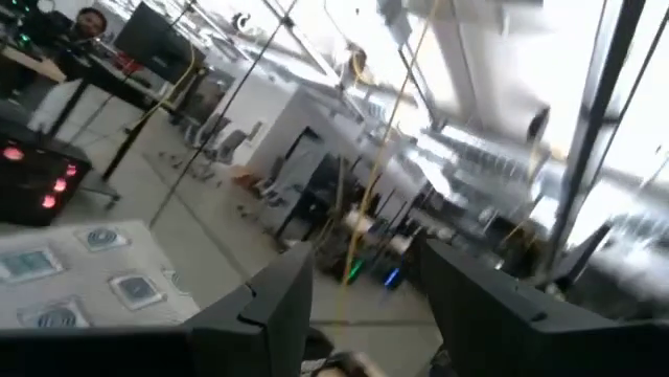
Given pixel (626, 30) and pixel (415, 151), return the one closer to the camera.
pixel (626, 30)
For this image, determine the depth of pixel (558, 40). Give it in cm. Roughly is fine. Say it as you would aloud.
two hundred forty-nine centimetres
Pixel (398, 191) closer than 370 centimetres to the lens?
no
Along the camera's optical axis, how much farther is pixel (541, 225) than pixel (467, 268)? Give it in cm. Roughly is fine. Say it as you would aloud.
four hundred twenty-six centimetres
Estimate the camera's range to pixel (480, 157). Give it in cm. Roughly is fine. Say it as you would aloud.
four hundred sixty-three centimetres
